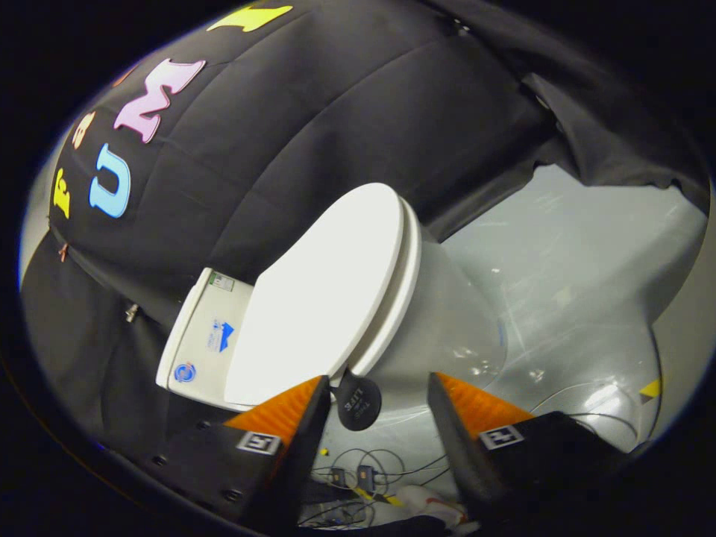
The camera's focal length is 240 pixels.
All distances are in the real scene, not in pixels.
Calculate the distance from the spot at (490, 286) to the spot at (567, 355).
About 29.0 cm.
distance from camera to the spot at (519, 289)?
About 49.2 cm.
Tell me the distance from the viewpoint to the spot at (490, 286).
About 56.1 cm.
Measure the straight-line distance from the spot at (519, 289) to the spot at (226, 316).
About 69.7 cm.
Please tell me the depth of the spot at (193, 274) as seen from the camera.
About 84.8 cm.
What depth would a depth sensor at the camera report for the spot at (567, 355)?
About 32.2 cm.
